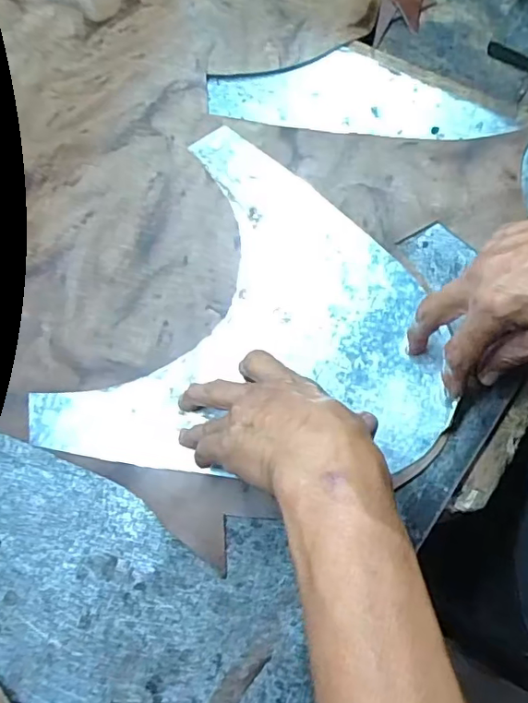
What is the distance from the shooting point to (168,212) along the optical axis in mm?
466

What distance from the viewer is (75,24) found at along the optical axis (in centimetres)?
53.5

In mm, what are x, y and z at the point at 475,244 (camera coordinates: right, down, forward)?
(168, -85, 428)

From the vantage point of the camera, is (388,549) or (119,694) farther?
(119,694)

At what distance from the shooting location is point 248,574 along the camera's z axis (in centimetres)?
37.6

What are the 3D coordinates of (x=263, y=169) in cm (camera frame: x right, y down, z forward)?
(0.0, -15.8, 46.8)

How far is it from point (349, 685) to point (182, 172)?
16.00 inches

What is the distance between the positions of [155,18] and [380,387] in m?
0.410

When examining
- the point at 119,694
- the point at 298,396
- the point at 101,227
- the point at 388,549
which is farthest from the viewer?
the point at 101,227

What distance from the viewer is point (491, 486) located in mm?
384

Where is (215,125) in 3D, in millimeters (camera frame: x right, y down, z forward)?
(-44, -204, 485)

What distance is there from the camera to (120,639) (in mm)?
370

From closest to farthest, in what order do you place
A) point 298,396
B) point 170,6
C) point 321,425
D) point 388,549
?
point 388,549 → point 321,425 → point 298,396 → point 170,6

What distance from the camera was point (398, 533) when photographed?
23.4 centimetres

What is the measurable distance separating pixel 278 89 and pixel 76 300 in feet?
0.871

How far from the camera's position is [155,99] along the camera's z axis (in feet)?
1.631

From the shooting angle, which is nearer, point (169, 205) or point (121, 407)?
point (121, 407)

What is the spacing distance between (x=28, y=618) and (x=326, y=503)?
26.4 centimetres

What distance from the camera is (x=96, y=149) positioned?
0.483 m

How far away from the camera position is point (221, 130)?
0.482m

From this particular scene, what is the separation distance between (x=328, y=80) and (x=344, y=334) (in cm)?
24.5

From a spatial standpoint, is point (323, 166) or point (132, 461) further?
point (323, 166)

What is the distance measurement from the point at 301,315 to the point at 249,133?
0.181 metres
